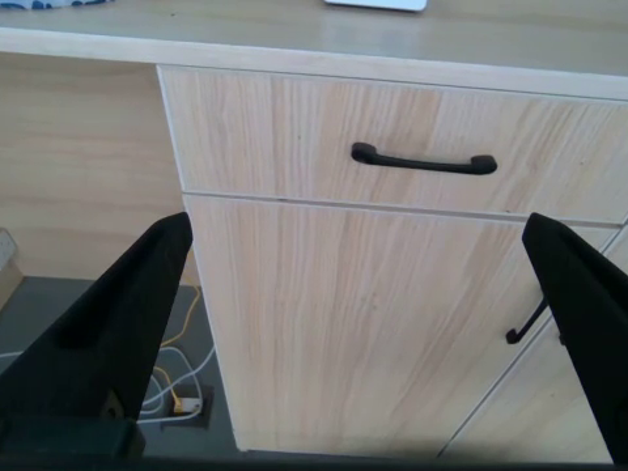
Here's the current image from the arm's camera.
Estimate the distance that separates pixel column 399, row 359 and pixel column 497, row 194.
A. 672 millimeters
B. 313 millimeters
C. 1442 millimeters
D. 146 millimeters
B.
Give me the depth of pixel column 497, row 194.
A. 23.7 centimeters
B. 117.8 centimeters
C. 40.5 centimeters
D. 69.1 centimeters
C.
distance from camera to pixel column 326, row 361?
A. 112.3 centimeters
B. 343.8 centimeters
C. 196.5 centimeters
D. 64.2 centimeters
D.
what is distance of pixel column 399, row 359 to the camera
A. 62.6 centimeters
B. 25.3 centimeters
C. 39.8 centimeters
A.
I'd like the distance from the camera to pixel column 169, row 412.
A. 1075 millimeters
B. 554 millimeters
A.
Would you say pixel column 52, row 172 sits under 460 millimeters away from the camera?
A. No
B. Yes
A.
